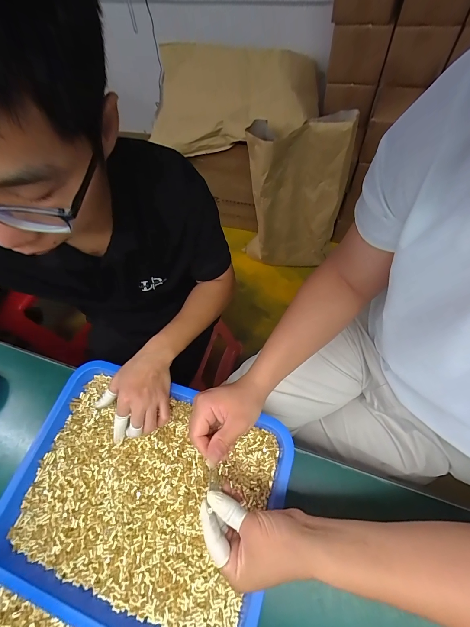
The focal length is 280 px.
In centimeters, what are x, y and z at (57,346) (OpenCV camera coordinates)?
(-69.7, 12.8, 111.6)

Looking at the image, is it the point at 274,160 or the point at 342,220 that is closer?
the point at 274,160

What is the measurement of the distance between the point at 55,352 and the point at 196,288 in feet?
2.88

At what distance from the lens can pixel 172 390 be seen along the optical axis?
462 millimetres

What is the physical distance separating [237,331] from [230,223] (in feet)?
2.08

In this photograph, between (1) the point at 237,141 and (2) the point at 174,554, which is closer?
(2) the point at 174,554

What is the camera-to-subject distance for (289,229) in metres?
1.25

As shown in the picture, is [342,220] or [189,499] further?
[342,220]

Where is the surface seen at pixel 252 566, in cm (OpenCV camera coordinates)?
(1.8, 25.5, 28.6)

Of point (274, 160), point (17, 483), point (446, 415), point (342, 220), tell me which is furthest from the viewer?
point (342, 220)

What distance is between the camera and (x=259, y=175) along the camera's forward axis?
1000 mm

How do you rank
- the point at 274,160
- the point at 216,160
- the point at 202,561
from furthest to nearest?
the point at 216,160 → the point at 274,160 → the point at 202,561

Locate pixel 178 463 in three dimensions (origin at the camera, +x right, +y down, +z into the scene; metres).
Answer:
(-0.083, 0.223, 0.423)

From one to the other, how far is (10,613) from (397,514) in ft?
1.72

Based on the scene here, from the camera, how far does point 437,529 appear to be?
1.003 feet

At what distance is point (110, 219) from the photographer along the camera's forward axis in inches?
15.82

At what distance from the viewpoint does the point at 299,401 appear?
0.52 meters

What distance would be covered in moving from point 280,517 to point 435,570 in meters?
0.15

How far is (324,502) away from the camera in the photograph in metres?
0.41

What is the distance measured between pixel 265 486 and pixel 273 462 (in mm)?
33

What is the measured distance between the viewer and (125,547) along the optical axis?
0.39m

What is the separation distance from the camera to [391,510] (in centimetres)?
39.4

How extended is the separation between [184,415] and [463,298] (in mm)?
398
